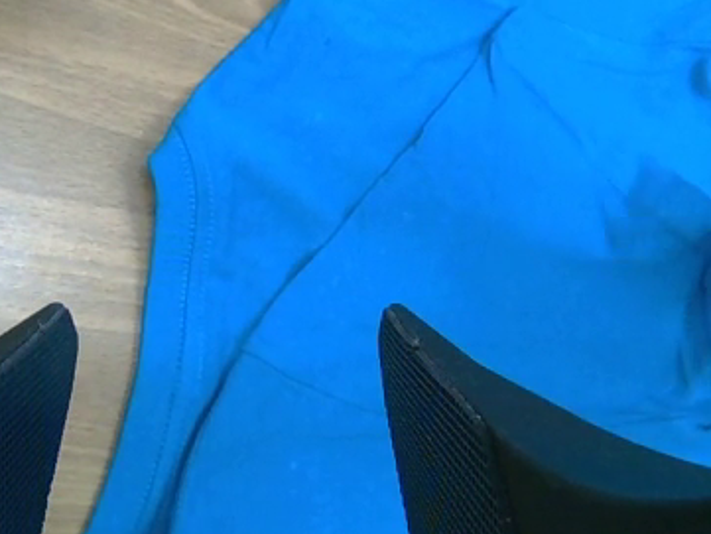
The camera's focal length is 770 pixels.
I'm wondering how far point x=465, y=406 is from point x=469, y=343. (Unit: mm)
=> 220 mm
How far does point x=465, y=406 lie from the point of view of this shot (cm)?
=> 9.6 cm
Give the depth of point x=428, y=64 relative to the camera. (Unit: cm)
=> 31.8 cm
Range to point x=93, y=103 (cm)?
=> 26.1 cm
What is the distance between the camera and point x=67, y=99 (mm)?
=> 257 mm
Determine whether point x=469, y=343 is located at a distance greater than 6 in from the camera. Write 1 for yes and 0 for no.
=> 1
